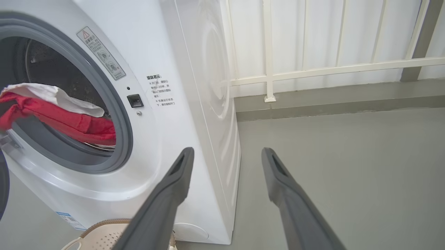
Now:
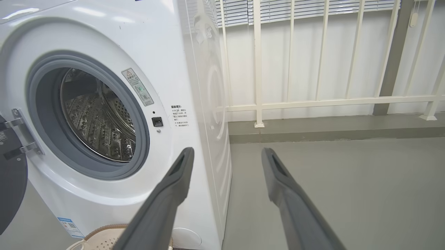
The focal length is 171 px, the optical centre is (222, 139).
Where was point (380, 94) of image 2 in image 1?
[413, 56]
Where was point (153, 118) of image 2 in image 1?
[129, 97]
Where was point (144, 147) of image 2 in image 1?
[126, 134]
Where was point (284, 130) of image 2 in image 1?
[298, 103]
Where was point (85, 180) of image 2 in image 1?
[72, 174]
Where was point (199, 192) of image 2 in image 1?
[200, 186]
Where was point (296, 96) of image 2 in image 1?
[312, 62]
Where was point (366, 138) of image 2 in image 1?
[394, 108]
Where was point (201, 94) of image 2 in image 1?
[190, 58]
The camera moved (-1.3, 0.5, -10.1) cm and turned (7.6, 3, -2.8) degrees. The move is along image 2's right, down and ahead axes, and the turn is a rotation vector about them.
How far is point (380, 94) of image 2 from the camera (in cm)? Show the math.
In image 1: (413, 56)
Lens distortion: too large to triangulate
Depth ≈ 117.1 cm
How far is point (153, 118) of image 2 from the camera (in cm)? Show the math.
In image 1: (129, 97)
Lens distortion: small
Without the rotation = (129, 97) rotated by (-7.6, -3, 2.8) degrees = (121, 115)
Parallax in x = 121 - 153 = -32 px
Pixels from centre = 121 - 222 = -101 px
Depth = (focal length · move right - pixels from centre · move ahead) / parallax = (171 · (-1.3) - (-101) · (-10.1)) / (-32) = (-222.3 - 1020.1) / (-32) = -1242.4 / (-32) = 38.8 cm
